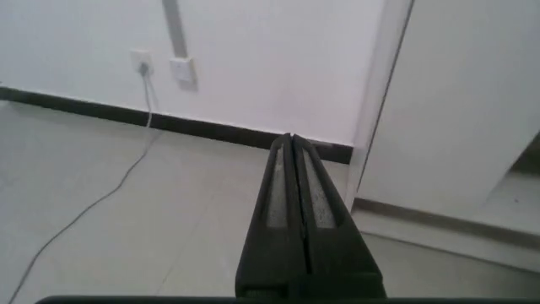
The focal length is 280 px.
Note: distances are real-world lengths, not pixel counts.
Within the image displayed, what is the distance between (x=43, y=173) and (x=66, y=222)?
22.3 centimetres

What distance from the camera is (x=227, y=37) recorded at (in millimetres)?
667

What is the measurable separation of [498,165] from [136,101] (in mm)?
932

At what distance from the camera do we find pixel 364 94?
661 mm

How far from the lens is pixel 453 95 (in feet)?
1.274

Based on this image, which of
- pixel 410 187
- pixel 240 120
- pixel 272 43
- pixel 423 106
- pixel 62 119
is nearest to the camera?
pixel 423 106

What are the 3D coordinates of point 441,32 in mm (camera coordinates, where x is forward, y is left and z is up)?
(342, -219, 154)

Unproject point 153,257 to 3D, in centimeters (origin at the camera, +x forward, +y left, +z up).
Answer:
(61.9, 26.1, -23.5)

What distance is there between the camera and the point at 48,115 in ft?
3.249

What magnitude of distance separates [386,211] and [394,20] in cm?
44.9

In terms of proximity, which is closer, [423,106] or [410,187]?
[423,106]

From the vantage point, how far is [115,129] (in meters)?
0.923

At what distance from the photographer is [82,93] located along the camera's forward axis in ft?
3.025

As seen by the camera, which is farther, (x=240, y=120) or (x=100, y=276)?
(x=240, y=120)

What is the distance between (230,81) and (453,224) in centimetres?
65.7

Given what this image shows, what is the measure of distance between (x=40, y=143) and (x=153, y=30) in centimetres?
56.8

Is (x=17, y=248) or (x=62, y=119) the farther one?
(x=62, y=119)

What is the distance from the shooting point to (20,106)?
3.351ft

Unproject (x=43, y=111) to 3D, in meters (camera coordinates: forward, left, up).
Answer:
(1.005, 0.837, 0.161)

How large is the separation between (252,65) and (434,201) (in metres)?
0.510

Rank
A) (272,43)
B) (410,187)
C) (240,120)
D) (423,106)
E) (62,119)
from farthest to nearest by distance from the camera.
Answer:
(62,119), (240,120), (272,43), (410,187), (423,106)

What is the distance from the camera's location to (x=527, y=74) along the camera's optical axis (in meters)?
0.349

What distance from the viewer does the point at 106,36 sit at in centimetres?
76.0
